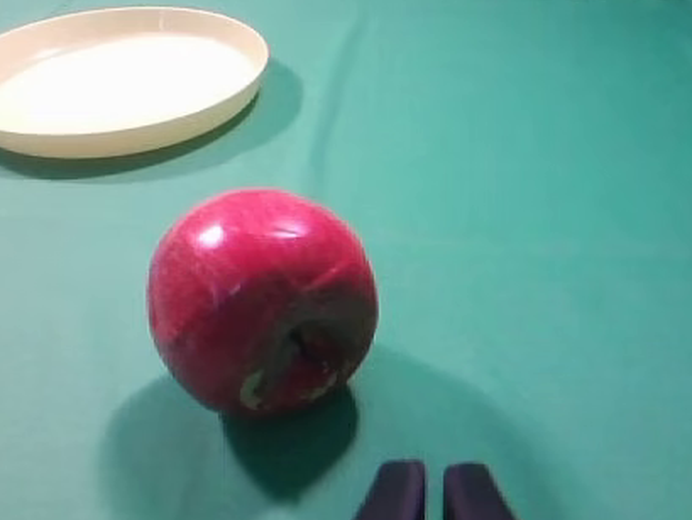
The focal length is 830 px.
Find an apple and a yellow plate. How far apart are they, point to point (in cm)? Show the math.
Apple: at (263, 300), depth ≈ 26.1 cm
Yellow plate: at (105, 80), depth ≈ 53.4 cm
Offset across the image ≈ 20.5 cm
Depth offset = 53.4 - 26.1 = 27.3 cm
Distance = √(offset across the image² + depth offset²) = √(20.5² + 27.3²) = 34.1 cm
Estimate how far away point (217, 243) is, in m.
0.27
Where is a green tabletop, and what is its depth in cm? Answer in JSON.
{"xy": [650, 234], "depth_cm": 40.4}
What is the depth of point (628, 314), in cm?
35.8
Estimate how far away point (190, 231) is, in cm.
27.6
